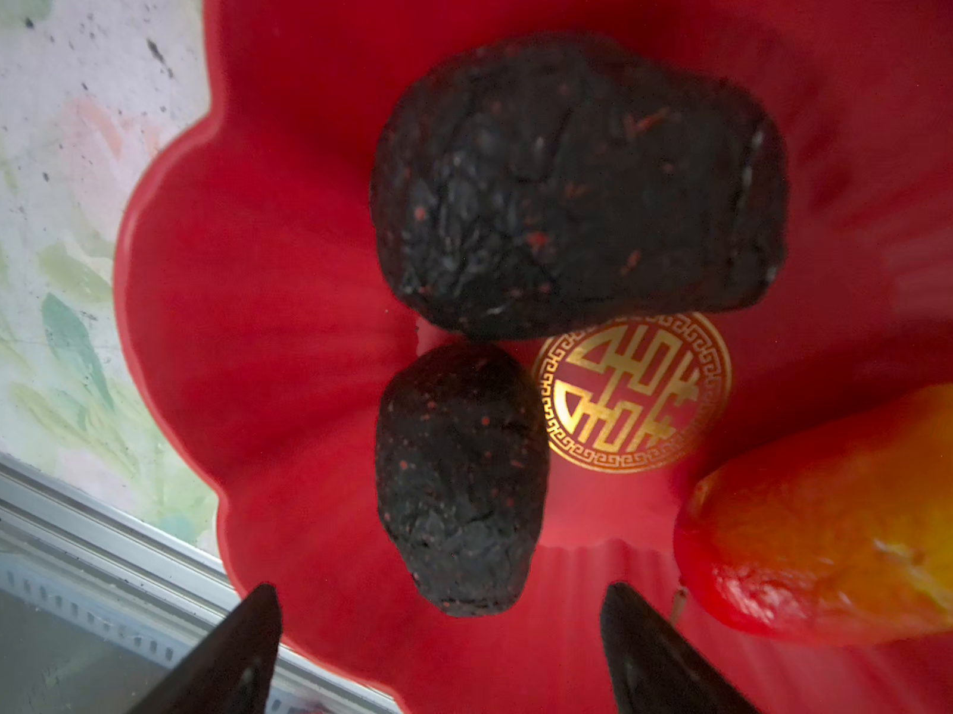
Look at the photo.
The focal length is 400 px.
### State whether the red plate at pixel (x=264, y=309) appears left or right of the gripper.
Left

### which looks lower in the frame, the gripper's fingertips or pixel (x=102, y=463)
The gripper's fingertips

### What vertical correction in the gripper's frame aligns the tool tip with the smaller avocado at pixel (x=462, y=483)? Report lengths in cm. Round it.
Up by 3 cm

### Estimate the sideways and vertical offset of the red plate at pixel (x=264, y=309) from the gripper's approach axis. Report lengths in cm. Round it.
Left by 5 cm, then up by 5 cm

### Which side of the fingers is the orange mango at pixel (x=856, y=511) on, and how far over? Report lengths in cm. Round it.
Right by 9 cm

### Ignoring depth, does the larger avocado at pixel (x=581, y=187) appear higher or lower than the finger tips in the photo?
Higher

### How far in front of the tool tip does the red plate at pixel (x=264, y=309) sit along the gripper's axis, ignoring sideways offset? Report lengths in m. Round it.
0.04 m

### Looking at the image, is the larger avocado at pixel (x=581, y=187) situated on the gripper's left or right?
Right

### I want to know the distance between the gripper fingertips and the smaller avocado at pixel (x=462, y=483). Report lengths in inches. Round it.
1 in

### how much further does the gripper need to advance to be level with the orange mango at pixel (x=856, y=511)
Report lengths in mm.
7 mm

